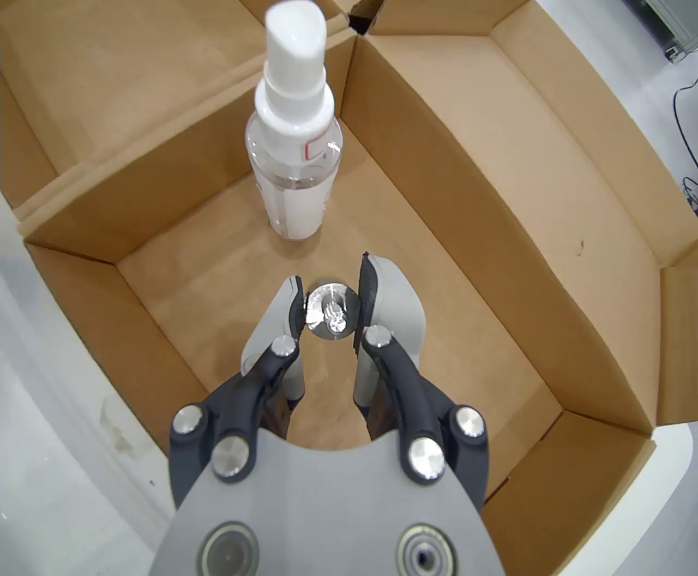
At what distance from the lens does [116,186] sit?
0.130 meters

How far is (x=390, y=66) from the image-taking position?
0.474 feet

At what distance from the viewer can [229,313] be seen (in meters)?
0.183

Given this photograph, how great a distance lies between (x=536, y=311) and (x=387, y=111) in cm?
16.8

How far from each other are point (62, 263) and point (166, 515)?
132 millimetres

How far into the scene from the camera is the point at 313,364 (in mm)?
186

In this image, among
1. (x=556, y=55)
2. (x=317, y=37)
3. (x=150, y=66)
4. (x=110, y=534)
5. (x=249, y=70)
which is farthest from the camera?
(x=556, y=55)

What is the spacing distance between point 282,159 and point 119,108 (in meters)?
0.192

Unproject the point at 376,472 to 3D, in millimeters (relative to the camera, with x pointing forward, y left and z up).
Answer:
(55, -8, -41)

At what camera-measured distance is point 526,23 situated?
0.232 metres

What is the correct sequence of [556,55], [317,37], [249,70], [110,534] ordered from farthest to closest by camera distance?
[556,55]
[110,534]
[249,70]
[317,37]

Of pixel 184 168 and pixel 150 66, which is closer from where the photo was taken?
pixel 184 168

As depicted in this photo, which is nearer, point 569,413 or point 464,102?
point 464,102

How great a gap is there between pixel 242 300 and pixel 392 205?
134 mm

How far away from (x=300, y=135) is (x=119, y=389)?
13.2 centimetres

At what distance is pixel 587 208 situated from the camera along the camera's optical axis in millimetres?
201

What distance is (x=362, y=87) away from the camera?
0.552ft

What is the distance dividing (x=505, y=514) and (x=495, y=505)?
0.010 meters

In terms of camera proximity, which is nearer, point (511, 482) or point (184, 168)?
point (184, 168)

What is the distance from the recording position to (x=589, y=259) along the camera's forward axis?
0.559ft

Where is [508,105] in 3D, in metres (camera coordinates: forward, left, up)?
(0.202, -0.141, 0.145)

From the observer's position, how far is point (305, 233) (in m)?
0.182

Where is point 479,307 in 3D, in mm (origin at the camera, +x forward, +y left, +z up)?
(206, -113, -22)
